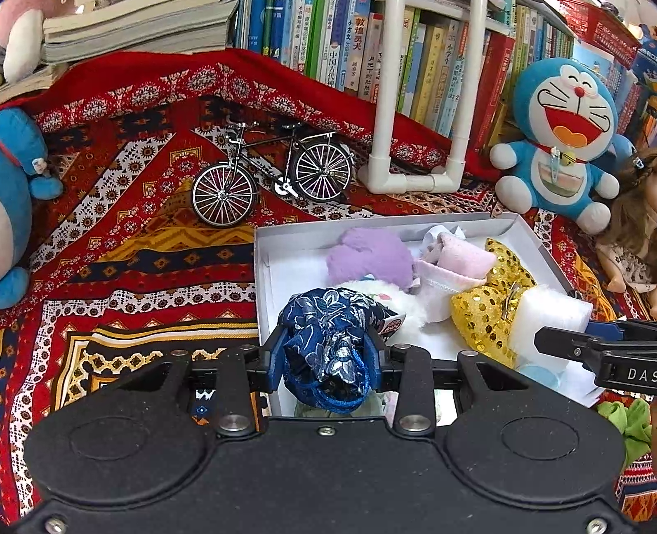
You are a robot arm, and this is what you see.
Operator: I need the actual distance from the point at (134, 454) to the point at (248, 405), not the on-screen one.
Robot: 3.1 centimetres
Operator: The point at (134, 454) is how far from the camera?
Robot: 4.3 centimetres
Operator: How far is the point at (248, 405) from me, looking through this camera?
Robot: 6.7 centimetres
